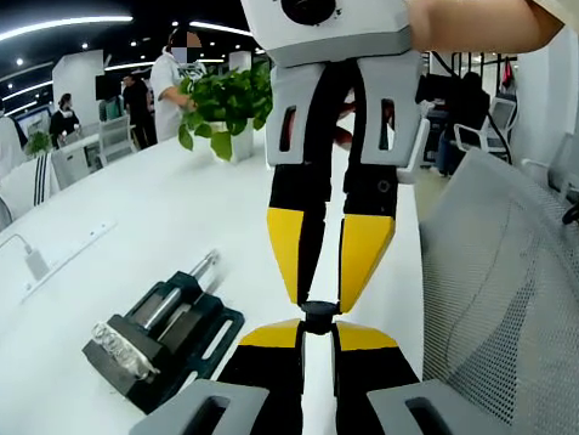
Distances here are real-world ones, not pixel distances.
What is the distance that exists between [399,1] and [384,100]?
5.0 cm

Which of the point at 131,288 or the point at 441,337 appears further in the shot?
the point at 131,288

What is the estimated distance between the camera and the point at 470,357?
0.167 meters

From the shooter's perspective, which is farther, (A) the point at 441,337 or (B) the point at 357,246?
(A) the point at 441,337

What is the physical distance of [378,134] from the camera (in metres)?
0.108

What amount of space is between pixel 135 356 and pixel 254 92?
0.661m

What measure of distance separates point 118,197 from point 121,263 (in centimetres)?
34.4

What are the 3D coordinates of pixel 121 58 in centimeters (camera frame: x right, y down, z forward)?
(-357.5, -320.8, 371.7)

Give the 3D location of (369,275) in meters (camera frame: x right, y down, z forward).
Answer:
(0.036, 0.026, 0.109)

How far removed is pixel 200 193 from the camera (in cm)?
56.5

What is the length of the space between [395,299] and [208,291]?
0.223 meters

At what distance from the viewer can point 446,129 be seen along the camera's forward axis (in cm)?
222.9

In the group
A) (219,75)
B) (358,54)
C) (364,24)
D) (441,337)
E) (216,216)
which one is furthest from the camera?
(219,75)

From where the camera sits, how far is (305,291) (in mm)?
128

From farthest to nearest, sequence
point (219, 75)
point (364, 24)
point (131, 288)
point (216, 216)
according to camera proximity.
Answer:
point (219, 75) > point (216, 216) > point (131, 288) > point (364, 24)

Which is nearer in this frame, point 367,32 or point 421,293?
point 367,32

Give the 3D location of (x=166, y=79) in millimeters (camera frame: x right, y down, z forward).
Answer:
(-731, -787, 1216)

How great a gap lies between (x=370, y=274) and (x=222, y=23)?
5694 millimetres

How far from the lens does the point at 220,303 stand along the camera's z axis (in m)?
0.257

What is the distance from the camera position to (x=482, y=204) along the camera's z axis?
0.832 feet

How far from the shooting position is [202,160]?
2.622 ft

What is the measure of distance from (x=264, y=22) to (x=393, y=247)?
332 millimetres

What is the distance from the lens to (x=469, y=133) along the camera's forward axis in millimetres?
1777
